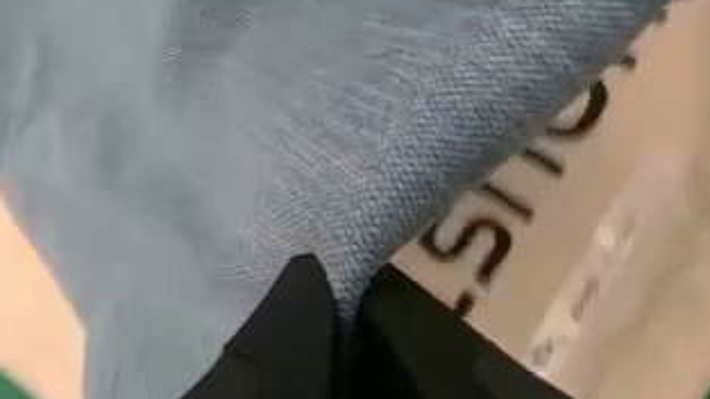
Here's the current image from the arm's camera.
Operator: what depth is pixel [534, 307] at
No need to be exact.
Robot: around 10 in
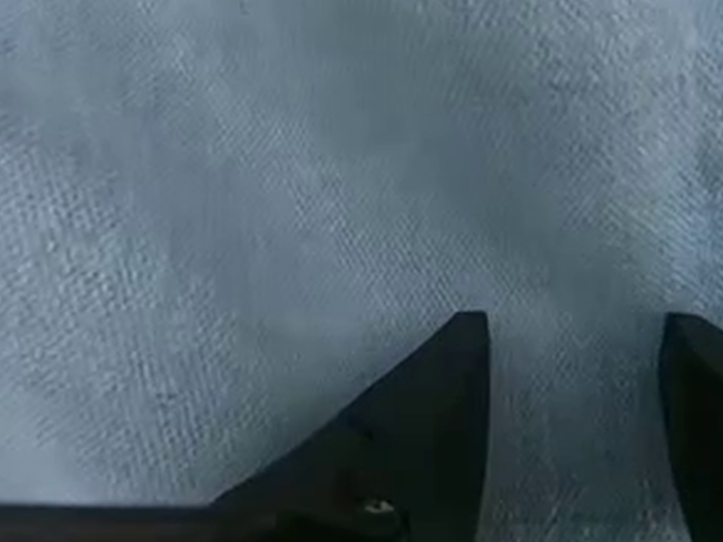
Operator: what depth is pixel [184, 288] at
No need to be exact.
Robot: around 5 in
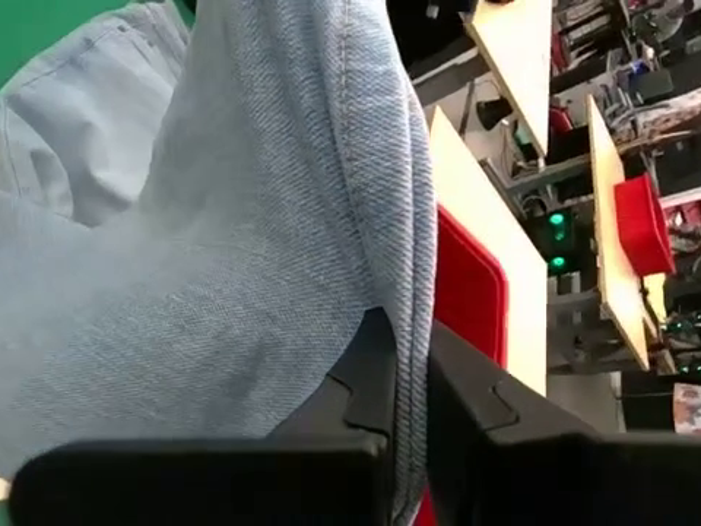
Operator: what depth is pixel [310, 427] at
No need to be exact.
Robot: around 2 in
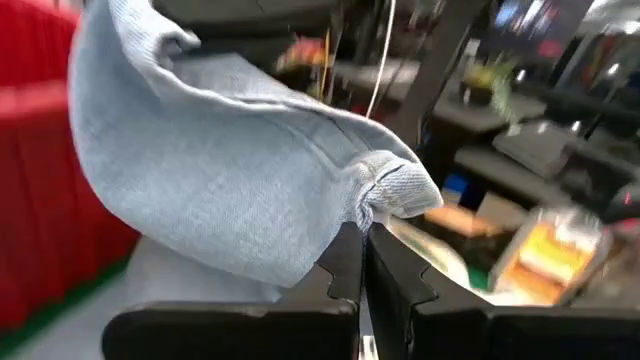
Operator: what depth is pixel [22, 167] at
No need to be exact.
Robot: around 9 in
